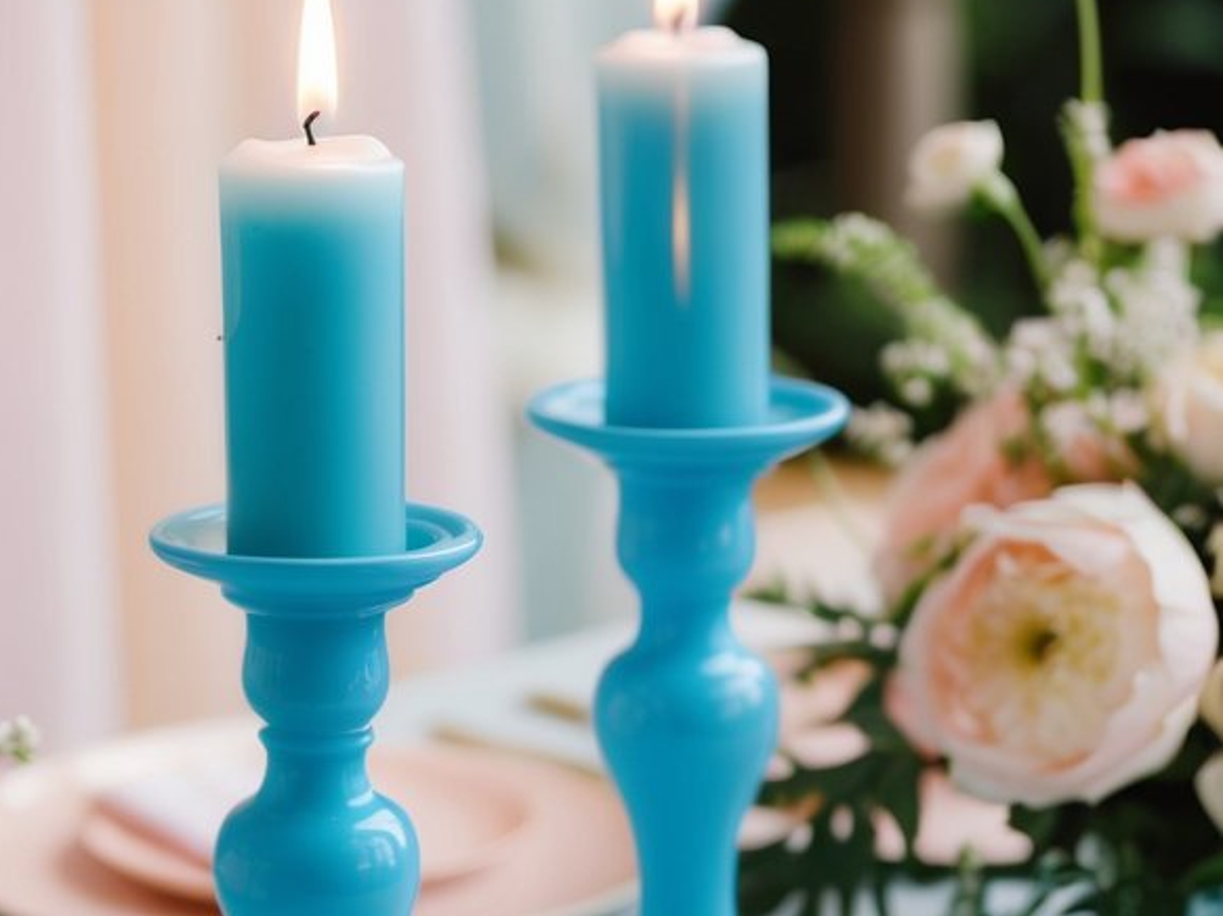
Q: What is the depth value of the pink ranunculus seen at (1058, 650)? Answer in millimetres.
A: Maybe 1121 mm.
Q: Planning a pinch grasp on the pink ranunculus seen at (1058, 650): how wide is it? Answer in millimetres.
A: Somewhere near 84 mm.
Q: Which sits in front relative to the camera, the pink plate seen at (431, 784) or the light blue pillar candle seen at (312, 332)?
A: Pretty sure it's the light blue pillar candle.
